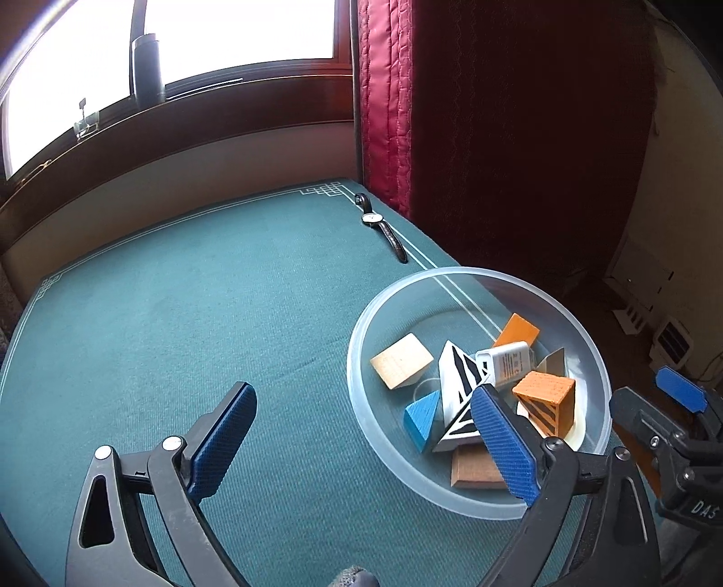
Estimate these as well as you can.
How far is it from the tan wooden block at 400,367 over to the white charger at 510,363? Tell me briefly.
8.6 cm

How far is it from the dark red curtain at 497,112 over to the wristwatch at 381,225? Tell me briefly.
27.9 cm

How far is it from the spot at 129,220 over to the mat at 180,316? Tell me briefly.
38.8 cm

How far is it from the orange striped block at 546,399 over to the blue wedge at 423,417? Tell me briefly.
8.5 cm

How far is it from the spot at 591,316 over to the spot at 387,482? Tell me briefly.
162.2 cm

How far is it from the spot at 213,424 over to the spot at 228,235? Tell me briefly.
35.9 cm

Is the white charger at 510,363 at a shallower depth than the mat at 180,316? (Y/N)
Y

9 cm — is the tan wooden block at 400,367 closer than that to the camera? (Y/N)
N

